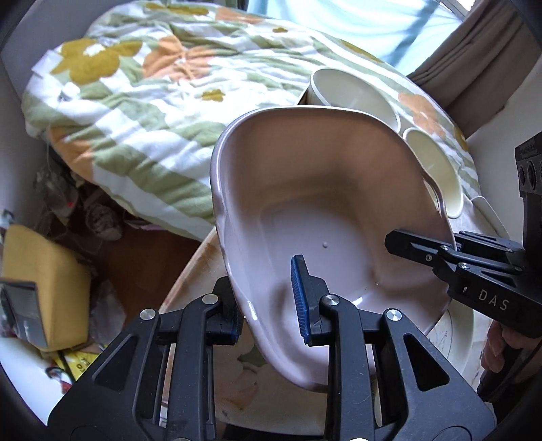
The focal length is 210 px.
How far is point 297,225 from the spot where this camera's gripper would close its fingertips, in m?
0.04

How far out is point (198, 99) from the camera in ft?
1.53

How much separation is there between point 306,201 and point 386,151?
0.256ft

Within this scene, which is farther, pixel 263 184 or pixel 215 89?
pixel 215 89

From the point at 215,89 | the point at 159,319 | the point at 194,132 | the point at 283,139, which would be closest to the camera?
the point at 159,319

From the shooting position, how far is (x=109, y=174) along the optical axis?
37.0cm

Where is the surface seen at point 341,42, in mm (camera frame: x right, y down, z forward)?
(335, -784, 707)

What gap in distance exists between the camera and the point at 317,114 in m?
0.13

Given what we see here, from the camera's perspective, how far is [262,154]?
0.13m

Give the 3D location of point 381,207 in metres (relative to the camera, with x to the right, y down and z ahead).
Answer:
(0.094, -0.001, 0.159)

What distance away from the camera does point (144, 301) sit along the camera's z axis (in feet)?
2.43

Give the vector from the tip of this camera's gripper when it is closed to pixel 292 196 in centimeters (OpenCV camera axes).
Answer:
(1.6, -4.4, 2.8)

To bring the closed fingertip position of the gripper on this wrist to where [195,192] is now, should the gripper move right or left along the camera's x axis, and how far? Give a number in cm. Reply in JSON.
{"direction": "left", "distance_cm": 15.4}

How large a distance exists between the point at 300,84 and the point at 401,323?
0.62m

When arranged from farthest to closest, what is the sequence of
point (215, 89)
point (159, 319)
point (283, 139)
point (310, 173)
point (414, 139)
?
1. point (215, 89)
2. point (414, 139)
3. point (310, 173)
4. point (283, 139)
5. point (159, 319)

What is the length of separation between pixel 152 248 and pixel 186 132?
657 mm

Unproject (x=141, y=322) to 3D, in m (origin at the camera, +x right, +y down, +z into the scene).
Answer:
(-0.050, 0.044, 0.060)

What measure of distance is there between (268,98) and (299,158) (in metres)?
0.42

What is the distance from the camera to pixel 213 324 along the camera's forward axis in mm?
70

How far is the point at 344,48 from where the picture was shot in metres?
0.70

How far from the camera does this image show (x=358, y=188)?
169 mm

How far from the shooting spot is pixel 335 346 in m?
0.06

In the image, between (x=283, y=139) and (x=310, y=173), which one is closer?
(x=283, y=139)

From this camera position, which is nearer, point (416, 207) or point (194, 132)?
point (416, 207)

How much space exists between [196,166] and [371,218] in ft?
1.13

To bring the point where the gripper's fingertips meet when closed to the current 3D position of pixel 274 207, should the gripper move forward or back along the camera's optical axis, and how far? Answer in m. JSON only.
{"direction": "forward", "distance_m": 0.022}

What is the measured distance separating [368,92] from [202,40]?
2.100 ft
